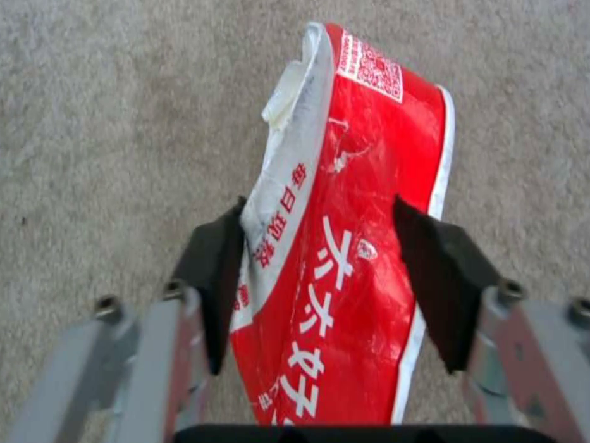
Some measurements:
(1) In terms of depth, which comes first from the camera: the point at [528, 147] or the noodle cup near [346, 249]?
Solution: The nearer one is the noodle cup near [346, 249].
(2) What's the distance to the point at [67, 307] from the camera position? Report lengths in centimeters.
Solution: The depth is 17.4 centimeters.
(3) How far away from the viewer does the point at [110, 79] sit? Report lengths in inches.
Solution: Roughly 8.1 inches from the viewpoint.
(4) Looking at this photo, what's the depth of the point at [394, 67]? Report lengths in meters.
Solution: Its depth is about 0.169 meters.
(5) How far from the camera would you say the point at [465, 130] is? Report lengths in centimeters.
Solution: It's about 18.4 centimeters away.
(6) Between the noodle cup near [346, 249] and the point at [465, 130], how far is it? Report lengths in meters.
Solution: roughly 0.100 meters
